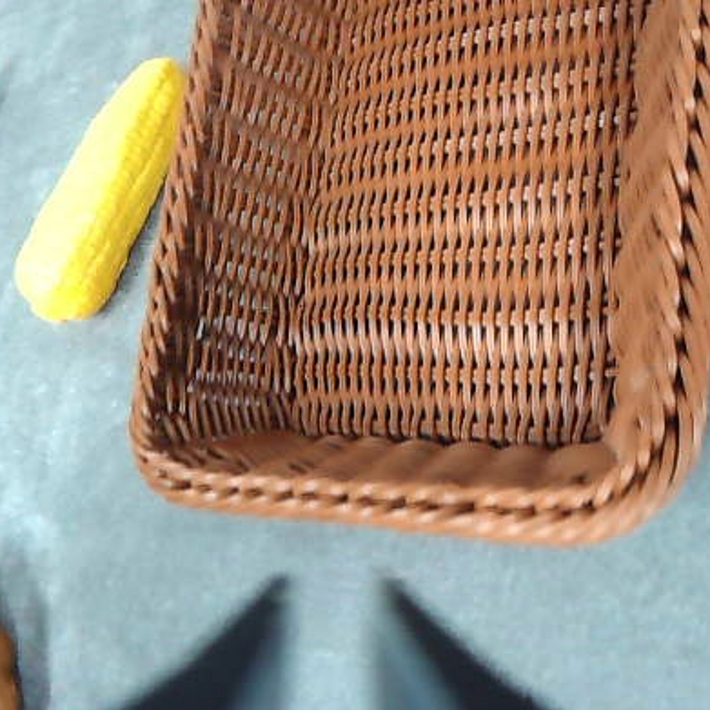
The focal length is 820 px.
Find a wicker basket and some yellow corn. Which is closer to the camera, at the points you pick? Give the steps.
Wicker basket: at (434, 276), depth ≈ 30.7 cm
Yellow corn: at (71, 258), depth ≈ 37.5 cm
Compare the depths: 30.7 < 37.5
Answer: wicker basket
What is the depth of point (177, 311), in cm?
29.7
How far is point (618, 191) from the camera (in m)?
0.283
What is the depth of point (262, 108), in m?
0.330
